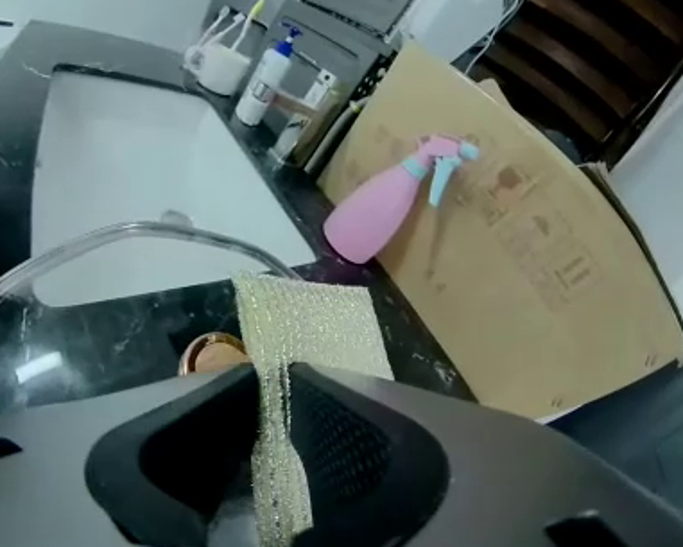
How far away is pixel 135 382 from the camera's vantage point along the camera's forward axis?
13.2cm

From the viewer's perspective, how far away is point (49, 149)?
0.538ft

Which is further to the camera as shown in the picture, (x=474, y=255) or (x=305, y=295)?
(x=474, y=255)

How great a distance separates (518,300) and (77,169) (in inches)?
20.64

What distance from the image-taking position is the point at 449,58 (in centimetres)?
69.7

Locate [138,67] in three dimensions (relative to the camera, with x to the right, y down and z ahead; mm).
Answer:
(-377, -396, 332)

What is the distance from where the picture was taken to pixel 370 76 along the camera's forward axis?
24.85 inches

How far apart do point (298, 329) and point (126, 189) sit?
25.3 centimetres

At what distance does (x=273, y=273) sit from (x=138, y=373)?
157mm

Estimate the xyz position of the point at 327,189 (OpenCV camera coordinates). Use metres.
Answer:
(-0.023, -0.150, 0.469)

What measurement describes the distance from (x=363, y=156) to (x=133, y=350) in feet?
1.283

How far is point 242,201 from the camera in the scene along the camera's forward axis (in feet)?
1.097

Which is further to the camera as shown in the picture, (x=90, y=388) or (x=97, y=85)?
(x=97, y=85)

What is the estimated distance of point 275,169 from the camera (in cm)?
41.2

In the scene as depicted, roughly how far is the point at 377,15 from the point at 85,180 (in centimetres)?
79.6

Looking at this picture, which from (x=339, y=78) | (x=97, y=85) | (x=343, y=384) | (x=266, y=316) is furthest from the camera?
(x=339, y=78)

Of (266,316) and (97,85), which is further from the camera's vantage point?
(97,85)

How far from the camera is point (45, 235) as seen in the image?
5.17 inches

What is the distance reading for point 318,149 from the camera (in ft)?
1.491

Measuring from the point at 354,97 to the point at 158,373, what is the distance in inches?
30.89

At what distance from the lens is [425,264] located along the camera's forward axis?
0.383m

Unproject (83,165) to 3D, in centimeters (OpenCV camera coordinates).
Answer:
(-27.5, -11.0, 19.3)

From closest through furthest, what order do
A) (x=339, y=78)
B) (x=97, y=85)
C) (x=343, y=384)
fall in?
1. (x=343, y=384)
2. (x=97, y=85)
3. (x=339, y=78)
